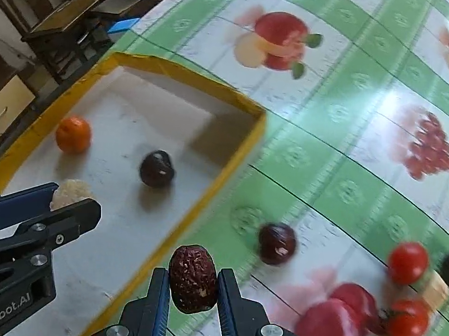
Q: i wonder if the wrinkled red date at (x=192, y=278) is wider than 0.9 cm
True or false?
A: True.
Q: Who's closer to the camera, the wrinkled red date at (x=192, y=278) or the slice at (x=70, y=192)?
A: The wrinkled red date.
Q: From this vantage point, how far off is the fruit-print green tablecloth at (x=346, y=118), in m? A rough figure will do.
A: ~0.22 m.
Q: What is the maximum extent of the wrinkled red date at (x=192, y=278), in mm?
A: ~29 mm.
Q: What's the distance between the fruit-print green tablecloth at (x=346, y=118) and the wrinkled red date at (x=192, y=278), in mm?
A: ~213 mm.
